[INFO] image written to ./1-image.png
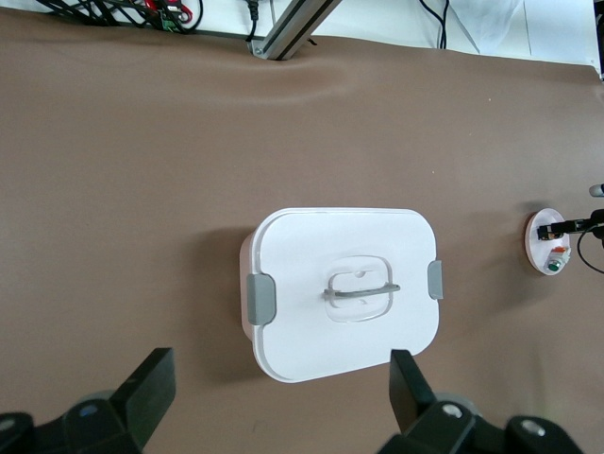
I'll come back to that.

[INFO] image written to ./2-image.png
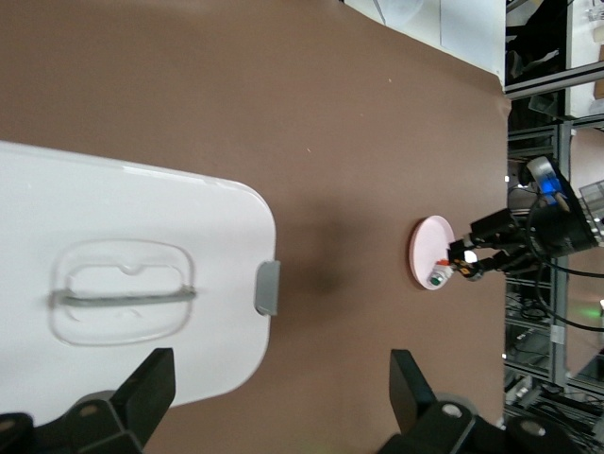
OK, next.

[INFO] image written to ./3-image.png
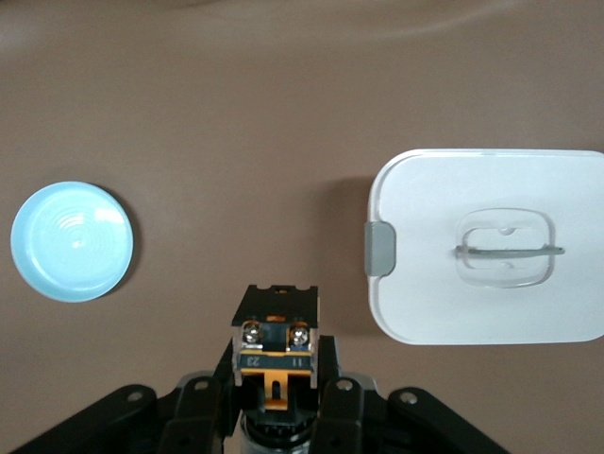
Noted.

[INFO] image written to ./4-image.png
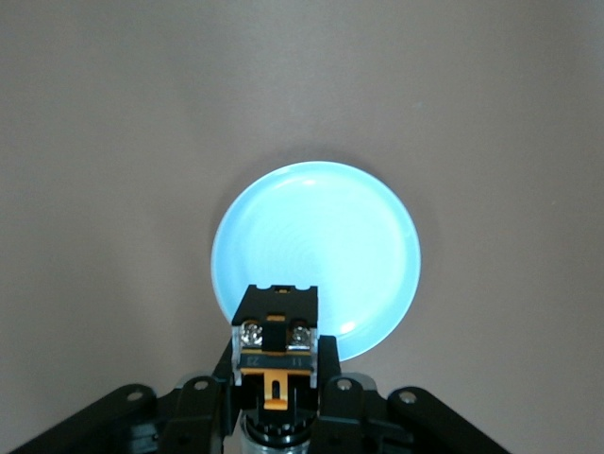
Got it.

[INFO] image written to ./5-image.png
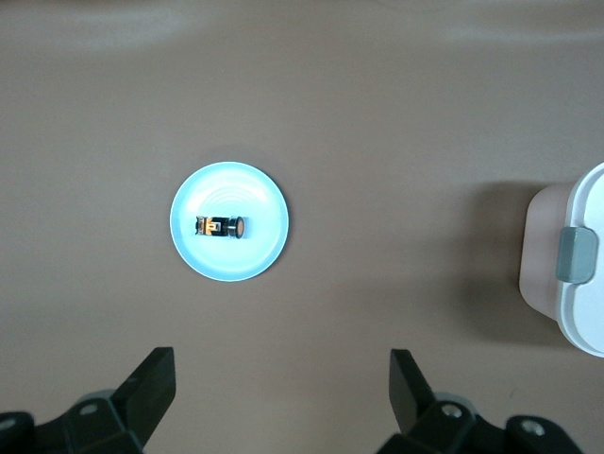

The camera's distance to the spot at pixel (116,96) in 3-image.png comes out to 57.0 cm.
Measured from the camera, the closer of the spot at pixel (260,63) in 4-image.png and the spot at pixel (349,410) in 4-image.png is the spot at pixel (349,410) in 4-image.png.
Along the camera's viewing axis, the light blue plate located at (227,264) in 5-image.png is 58.9 cm out.
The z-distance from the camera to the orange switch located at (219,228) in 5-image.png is 55.1 cm.
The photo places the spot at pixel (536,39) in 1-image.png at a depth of 103.6 cm.
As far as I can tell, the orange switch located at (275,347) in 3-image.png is 12.0 cm from the camera.
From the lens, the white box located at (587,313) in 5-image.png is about 42.4 cm away.
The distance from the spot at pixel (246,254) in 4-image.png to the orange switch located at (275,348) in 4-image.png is 22.4 cm.
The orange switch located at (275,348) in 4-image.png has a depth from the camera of 12.0 cm.
